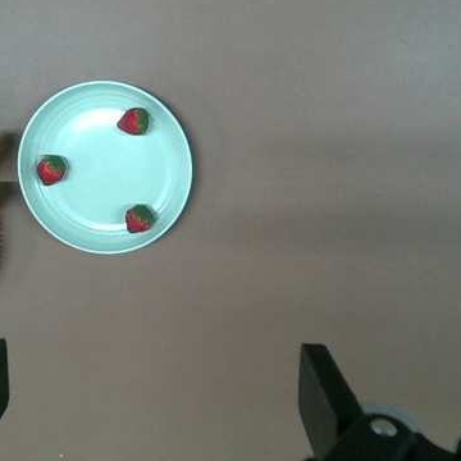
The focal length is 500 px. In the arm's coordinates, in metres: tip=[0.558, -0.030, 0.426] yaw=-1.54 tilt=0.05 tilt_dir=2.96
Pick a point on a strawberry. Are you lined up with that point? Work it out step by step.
Strawberry: at (135, 121)
Spot straight below the gripper: (181, 188)
Offset right in the image ≈ -0.049 m
Offset up in the image ≈ 0.078 m
Image right, in the arm's axes = (cos(yaw), sin(yaw)) = (cos(-1.54), sin(-1.54)) = (0.031, -1.000)
Image up, in the arm's axes = (-sin(yaw), cos(yaw)) = (1.000, 0.031)
Move = offset right × image right + offset up × image up = -0.049 × (0.031, -1.000) + 0.078 × (1.000, 0.031) = (0.076, 0.051) m
Goal = tip + move = (0.558, -0.030) + (0.076, 0.051) = (0.634, 0.021) m
Length of the move = √(0.076² + 0.051²) = 0.092 m
Lined up (within 0.02 m)? 0.092 ≥ 0.02, so no
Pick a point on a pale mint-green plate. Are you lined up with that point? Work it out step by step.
Pale mint-green plate: at (121, 170)
Spot straight below the gripper: (181, 188)
Offset right in the image ≈ -0.070 m
Offset up in the image ≈ 0.019 m
Image right, in the arm's axes = (cos(yaw), sin(yaw)) = (cos(-1.54), sin(-1.54)) = (0.031, -1.000)
Image up, in the arm's axes = (-sin(yaw), cos(yaw)) = (1.000, 0.031)
Move = offset right × image right + offset up × image up = -0.070 × (0.031, -1.000) + 0.019 × (1.000, 0.031) = (0.017, 0.071) m
Goal = tip + move = (0.558, -0.030) + (0.017, 0.071) = (0.575, 0.041) m
Length of the move = √(0.017² + 0.071²) = 0.073 m
Lined up (within 0.02 m)? 0.073 ≥ 0.02, so no
